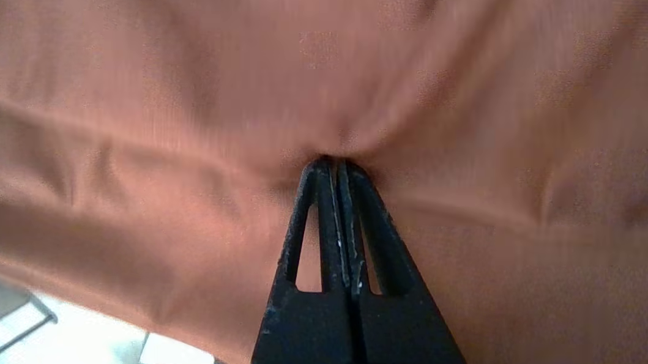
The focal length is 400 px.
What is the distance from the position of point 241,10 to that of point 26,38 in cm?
9.0

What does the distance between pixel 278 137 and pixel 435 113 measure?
46mm

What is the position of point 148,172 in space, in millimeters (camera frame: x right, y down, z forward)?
(-66, -4, 144)

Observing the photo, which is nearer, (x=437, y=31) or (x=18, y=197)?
(x=437, y=31)

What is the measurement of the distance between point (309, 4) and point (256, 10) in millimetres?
17

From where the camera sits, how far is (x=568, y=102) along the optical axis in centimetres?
9.4

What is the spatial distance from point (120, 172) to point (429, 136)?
115mm

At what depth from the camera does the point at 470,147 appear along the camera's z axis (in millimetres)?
103

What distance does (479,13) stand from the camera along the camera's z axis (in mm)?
92

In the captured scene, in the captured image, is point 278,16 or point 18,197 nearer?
point 278,16

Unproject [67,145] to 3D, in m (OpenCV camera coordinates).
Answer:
(-0.105, -0.015, 0.155)

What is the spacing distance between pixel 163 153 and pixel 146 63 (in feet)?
0.103

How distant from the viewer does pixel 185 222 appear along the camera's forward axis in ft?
0.486

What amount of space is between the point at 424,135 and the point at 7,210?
0.187 meters

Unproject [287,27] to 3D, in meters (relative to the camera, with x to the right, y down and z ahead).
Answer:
(-0.010, -0.043, 0.108)

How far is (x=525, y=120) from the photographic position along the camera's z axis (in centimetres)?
9.8

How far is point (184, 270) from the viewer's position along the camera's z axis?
159mm

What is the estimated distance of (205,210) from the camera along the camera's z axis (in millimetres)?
143

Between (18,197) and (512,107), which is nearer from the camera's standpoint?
(512,107)

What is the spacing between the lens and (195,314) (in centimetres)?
15.8

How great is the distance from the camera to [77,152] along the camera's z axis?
15.4cm
